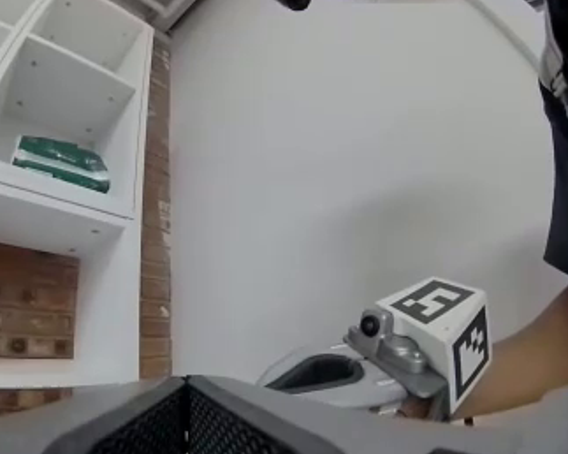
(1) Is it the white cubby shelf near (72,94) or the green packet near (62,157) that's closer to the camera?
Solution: green packet
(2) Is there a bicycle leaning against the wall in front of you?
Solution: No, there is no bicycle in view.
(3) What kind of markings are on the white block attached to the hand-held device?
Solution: Black-and-white square marker patterns
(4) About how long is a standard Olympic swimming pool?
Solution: A standard Olympic swimming pool is 50 metres long.
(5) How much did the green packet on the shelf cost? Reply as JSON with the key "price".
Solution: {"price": "can't tell from the photo"}
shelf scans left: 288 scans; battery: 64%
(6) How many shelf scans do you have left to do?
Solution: 288 scans
